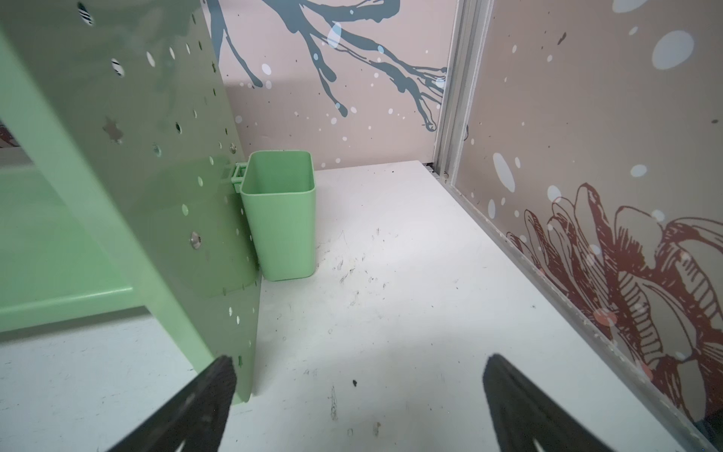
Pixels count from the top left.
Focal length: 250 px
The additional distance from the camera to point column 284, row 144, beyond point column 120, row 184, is 37.4 cm.
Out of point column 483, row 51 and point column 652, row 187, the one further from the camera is point column 483, row 51.
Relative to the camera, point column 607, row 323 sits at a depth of 26.4 cm.
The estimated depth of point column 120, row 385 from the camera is 19.4 cm.
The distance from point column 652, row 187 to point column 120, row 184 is 34.9 cm.
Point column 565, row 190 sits 28.8 cm from the camera.
